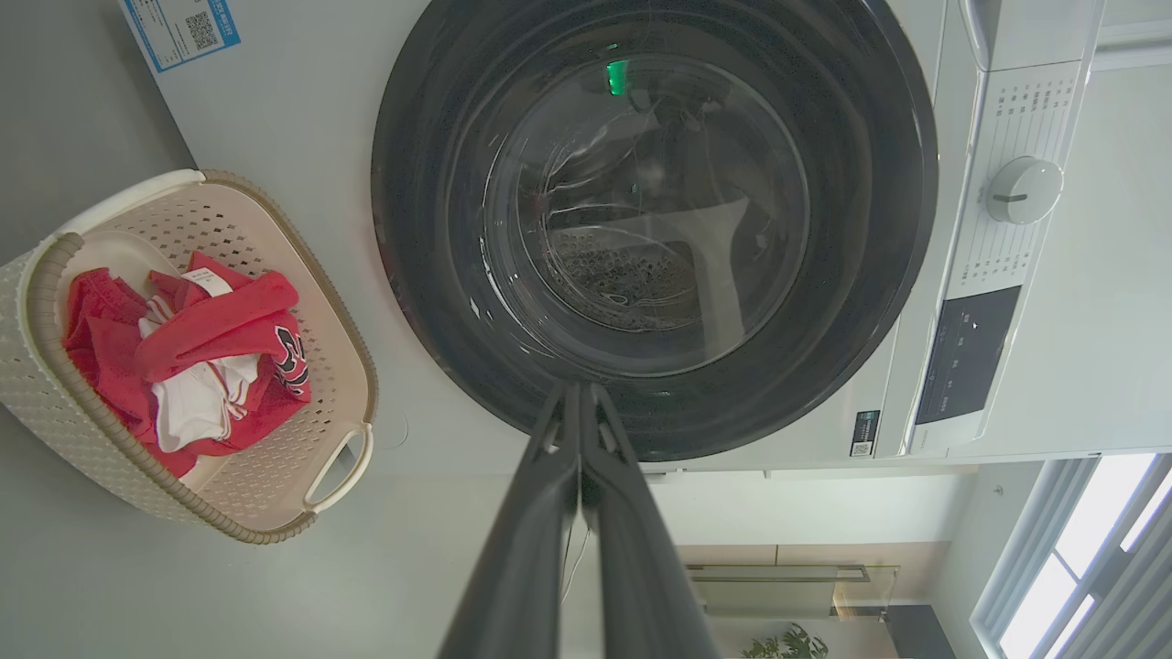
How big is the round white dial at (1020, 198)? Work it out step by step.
Actual span ≈ 6.0 cm
Endpoints: (1013, 223), (1033, 157)
Span in the image = sqrt((1033 - 1013)^2 + (223 - 157)^2) = 69 px
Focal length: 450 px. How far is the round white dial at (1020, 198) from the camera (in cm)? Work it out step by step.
Distance from the camera = focal length * actual span / span in the image = 450 * 6.0 / 69 = 39.1 cm
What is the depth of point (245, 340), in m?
0.34
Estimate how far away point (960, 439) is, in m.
0.54
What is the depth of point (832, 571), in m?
3.25
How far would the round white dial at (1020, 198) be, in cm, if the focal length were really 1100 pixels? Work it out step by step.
Distance from the camera = focal length * actual span / span in the image = 1100 * 6.0 / 69 = 95.7 cm
